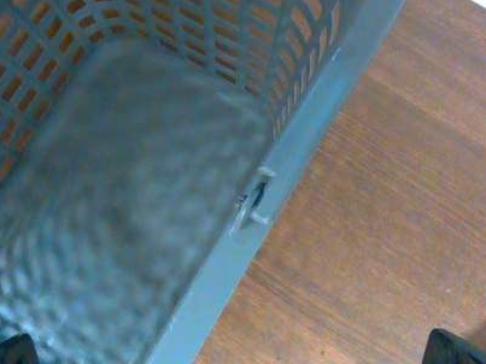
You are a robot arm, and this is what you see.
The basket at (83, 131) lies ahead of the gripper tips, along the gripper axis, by 13.9 in.
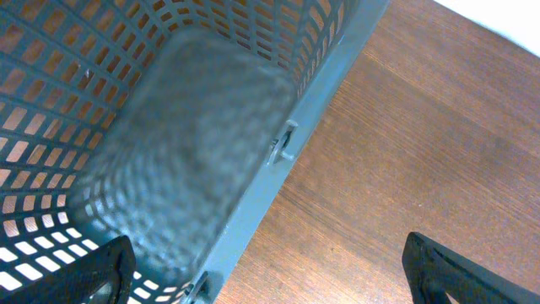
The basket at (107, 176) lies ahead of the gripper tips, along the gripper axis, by 11.2 in.
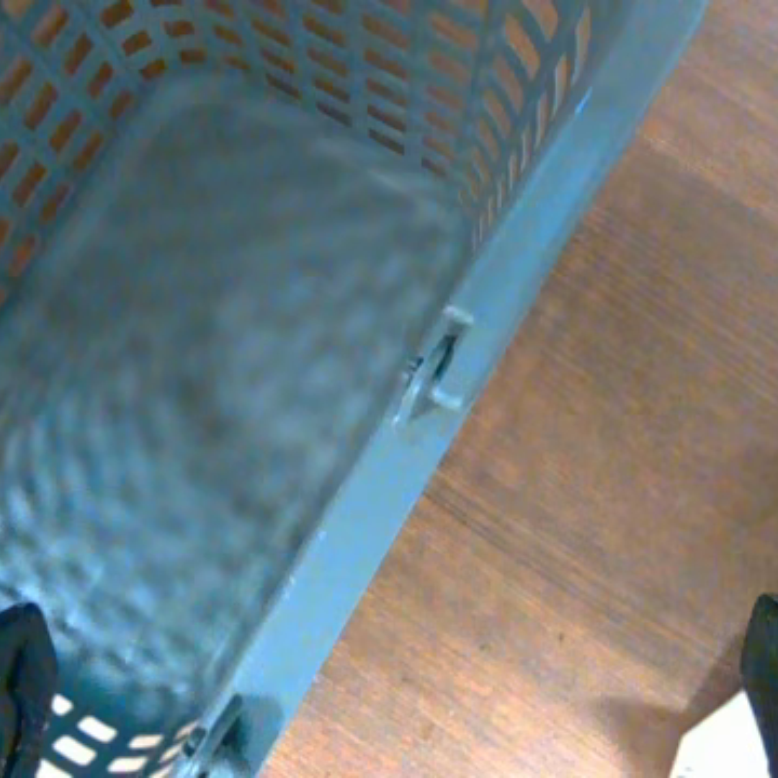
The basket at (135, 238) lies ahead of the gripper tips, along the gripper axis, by 13.8 in.
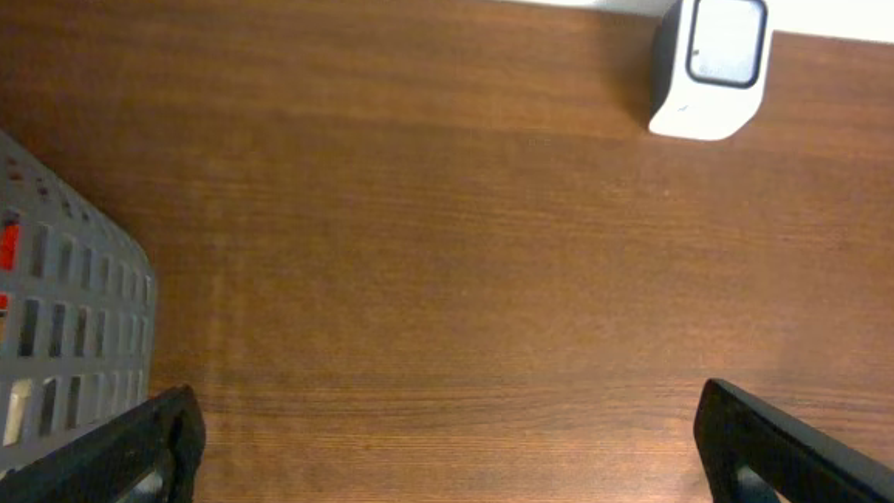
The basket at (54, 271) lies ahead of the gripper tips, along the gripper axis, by 5.3 in.
